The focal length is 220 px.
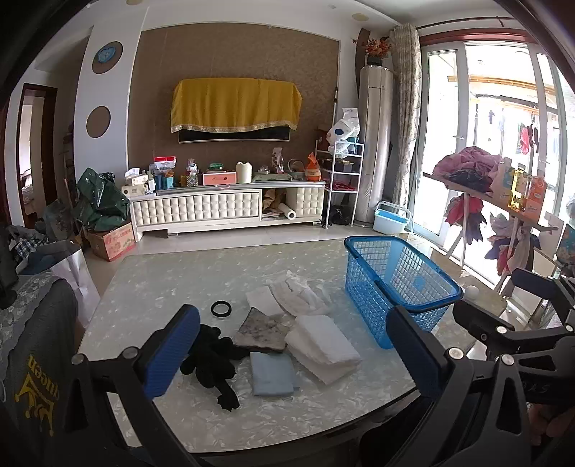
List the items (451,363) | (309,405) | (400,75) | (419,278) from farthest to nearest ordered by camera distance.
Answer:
(400,75), (419,278), (309,405), (451,363)

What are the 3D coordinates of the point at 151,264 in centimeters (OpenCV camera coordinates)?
(-40.7, 7.2, 55.2)

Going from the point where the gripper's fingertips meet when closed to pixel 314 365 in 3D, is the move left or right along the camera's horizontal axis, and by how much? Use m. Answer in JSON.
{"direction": "right", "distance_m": 0.038}

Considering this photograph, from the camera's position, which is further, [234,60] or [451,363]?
[234,60]

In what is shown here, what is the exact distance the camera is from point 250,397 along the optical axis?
0.262m

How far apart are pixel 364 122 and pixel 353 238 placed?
183.6cm

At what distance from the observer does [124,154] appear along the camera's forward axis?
144.7cm

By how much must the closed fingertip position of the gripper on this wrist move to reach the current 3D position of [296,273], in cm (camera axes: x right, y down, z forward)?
(1.7, 5.5, 45.5)

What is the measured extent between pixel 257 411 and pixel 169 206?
1627 millimetres

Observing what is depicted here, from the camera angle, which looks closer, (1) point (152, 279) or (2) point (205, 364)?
(2) point (205, 364)

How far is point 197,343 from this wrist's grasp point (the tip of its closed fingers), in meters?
0.245

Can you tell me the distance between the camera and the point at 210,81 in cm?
142.1

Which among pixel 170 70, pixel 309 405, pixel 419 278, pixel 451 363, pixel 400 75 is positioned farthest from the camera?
pixel 400 75

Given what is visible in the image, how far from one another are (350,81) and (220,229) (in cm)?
200.0

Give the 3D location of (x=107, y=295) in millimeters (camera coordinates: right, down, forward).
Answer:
(-460, 139, 400)

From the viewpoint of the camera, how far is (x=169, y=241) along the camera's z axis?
154.8cm

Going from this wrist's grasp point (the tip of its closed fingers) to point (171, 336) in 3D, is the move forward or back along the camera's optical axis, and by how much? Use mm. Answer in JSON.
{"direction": "back", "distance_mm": 54}

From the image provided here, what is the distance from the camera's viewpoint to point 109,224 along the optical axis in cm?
117.6

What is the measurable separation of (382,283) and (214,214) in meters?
1.573

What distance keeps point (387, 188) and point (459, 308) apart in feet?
7.885

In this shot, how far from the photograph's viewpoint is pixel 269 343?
347mm

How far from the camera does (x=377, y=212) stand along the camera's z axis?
2.078 meters

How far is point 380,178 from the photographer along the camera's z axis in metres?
1.999

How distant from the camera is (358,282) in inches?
16.90

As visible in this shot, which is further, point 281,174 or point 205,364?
point 281,174

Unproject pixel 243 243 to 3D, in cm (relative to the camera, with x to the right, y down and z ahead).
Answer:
(-34.8, 2.4, 163.1)

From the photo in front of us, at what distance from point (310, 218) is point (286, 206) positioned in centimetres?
25.5
